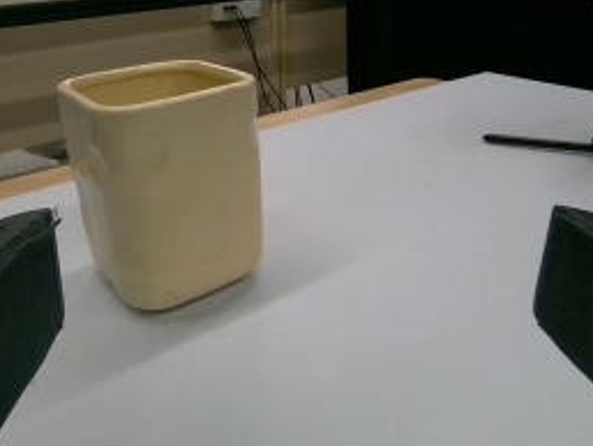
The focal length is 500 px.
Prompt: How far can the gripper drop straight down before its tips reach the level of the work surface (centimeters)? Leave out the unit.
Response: 10.7

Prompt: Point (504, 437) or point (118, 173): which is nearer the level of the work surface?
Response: point (504, 437)

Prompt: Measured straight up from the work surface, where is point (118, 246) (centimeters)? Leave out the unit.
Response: 4.2

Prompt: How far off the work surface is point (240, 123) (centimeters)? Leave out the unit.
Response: 9.2

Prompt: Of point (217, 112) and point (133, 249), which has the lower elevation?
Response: point (133, 249)

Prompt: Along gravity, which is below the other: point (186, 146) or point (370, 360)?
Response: point (370, 360)

